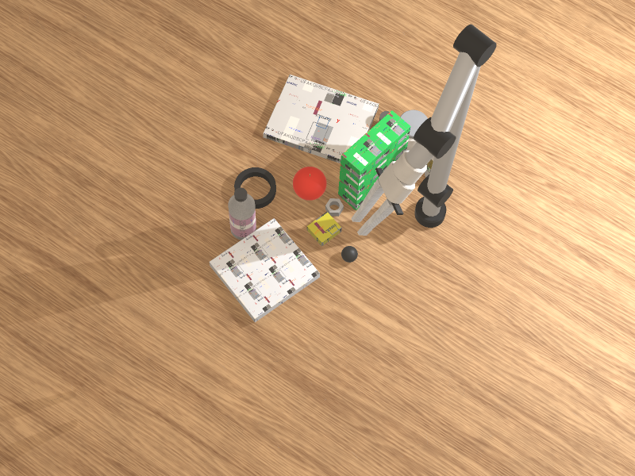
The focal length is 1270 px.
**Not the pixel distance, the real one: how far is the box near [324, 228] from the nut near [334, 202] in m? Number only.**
0.08

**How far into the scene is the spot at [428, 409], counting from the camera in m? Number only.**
2.91

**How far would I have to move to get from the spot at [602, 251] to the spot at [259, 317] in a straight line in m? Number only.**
0.85

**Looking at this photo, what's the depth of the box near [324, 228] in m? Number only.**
3.07

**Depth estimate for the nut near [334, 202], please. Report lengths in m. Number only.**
3.11

